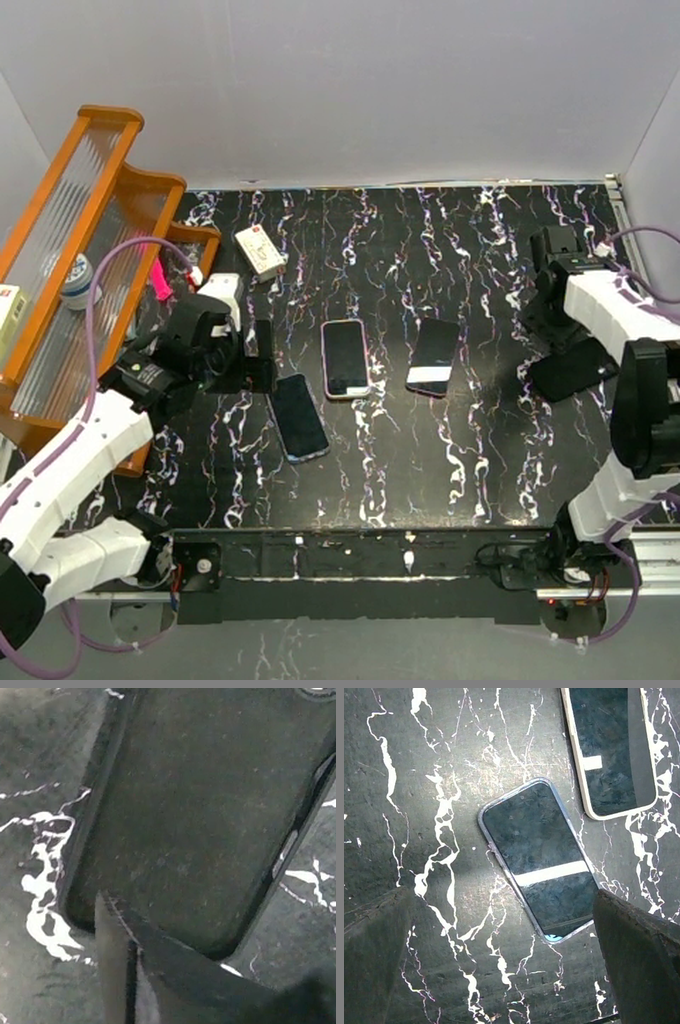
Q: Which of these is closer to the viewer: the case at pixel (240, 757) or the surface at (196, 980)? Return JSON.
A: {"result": "surface at (196, 980)"}
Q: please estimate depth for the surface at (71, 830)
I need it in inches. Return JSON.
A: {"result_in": 7.4}
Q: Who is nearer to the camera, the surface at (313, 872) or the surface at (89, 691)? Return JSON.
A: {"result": "surface at (89, 691)"}
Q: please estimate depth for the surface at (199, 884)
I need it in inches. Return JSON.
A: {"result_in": 7.9}
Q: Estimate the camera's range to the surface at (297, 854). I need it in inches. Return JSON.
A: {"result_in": 8.2}
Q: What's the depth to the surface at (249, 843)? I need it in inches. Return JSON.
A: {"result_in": 7.8}
